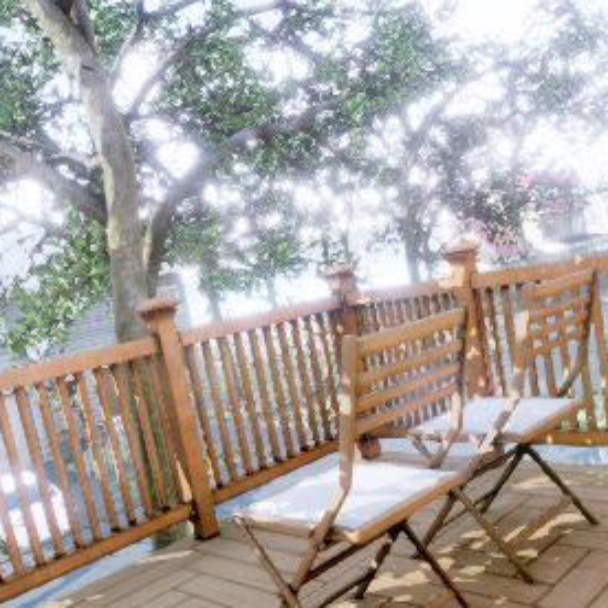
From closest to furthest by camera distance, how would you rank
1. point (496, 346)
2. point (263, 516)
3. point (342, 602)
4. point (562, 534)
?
point (263, 516), point (342, 602), point (562, 534), point (496, 346)

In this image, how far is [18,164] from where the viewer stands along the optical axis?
8683 millimetres

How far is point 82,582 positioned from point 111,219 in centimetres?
832

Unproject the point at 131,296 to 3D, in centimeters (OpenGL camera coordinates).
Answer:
(-207, 5, -849)

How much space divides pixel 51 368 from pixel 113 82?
16743mm

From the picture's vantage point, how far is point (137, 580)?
2.78 metres

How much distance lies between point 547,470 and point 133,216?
6.94 meters

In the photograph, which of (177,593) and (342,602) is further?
(177,593)

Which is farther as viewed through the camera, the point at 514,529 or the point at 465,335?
the point at 514,529

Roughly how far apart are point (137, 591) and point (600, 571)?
1.70 m

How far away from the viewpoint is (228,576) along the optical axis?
2.66 m

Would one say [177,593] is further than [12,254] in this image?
No

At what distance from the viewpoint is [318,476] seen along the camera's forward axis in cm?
202

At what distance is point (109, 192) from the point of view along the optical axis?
866 cm

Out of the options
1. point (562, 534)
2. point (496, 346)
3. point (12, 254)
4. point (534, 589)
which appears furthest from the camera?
point (12, 254)

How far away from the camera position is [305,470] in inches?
729

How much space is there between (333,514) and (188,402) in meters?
1.62

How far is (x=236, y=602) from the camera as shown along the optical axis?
2.41 m

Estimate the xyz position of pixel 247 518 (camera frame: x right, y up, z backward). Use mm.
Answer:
(-152, -584, -1843)

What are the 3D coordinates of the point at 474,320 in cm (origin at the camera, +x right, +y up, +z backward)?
(81, -10, -334)

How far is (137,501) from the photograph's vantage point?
1852 cm

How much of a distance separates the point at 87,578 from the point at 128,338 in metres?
7.53

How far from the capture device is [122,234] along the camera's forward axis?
856cm
